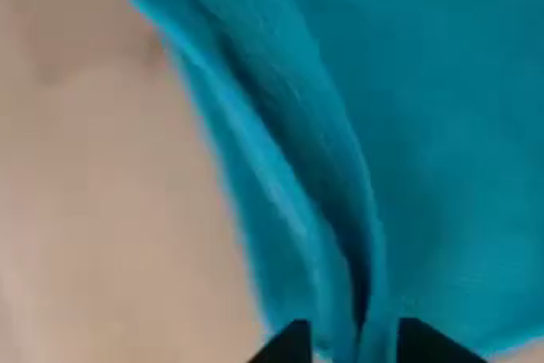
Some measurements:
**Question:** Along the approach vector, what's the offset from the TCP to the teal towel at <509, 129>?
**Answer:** About 1.1 inches.

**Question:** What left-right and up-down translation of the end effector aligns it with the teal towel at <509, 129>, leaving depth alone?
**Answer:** Just 1.5 inches right and 1.7 inches up.

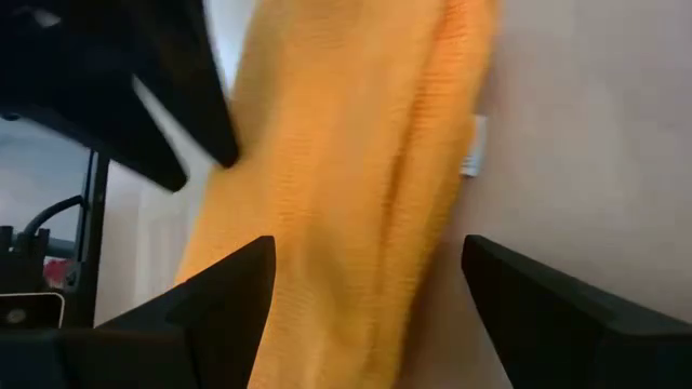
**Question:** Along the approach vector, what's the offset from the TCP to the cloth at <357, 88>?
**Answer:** About 1.0 inches.

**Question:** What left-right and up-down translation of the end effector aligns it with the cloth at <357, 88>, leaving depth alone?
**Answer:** Just 0.3 inches left and 1.9 inches up.

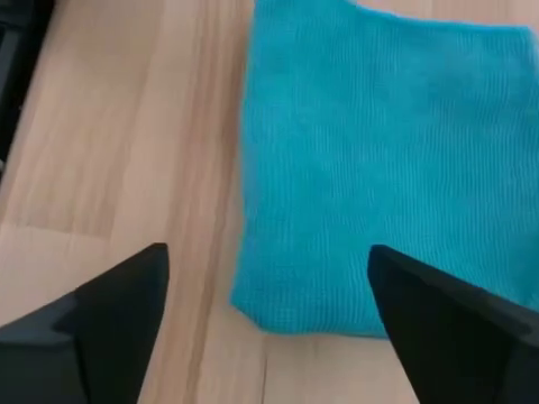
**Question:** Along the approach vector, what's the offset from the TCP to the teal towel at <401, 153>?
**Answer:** About 2.7 inches.

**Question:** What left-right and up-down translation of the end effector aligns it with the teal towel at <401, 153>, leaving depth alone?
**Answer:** Just 2.5 inches right and 0.7 inches up.

